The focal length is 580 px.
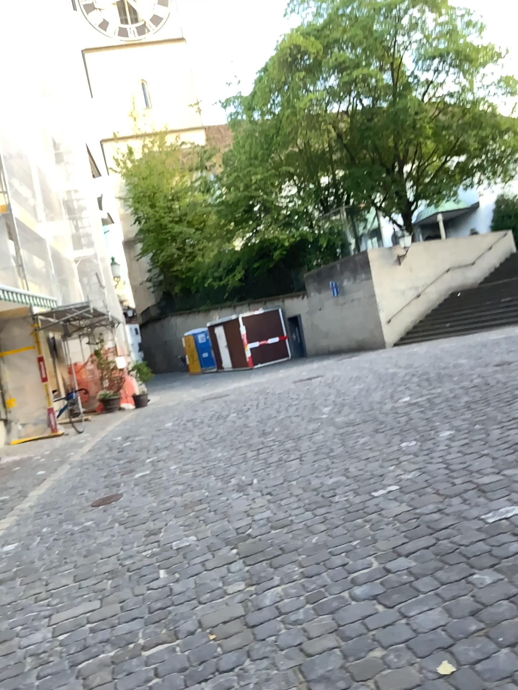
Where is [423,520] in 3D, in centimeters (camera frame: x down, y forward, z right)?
(102, 321, 92)

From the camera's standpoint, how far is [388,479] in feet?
13.2

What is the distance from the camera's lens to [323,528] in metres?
3.49

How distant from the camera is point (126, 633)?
2811mm

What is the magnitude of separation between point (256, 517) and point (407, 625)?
5.93 feet

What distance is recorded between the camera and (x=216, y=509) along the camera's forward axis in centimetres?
438

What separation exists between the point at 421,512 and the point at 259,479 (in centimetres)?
179

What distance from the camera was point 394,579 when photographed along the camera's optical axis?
2.65m

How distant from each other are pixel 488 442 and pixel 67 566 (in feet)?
10.2

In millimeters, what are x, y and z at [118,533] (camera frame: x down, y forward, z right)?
(1476, 4352, -1045)

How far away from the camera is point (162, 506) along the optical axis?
189 inches

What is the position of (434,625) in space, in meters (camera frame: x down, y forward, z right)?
(1.11, 2.23, 0.68)

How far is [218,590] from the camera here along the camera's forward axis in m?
3.01

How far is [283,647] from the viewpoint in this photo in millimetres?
2348

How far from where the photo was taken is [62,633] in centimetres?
299
